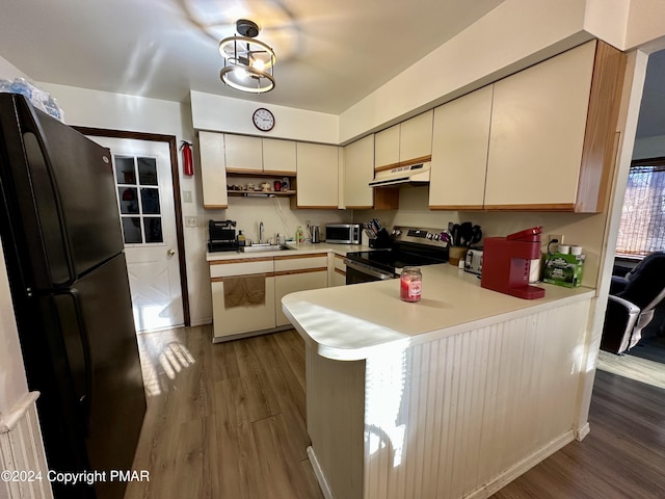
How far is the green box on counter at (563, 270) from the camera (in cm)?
151.9
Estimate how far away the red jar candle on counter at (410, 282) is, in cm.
126.6
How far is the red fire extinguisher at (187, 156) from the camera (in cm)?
292.2
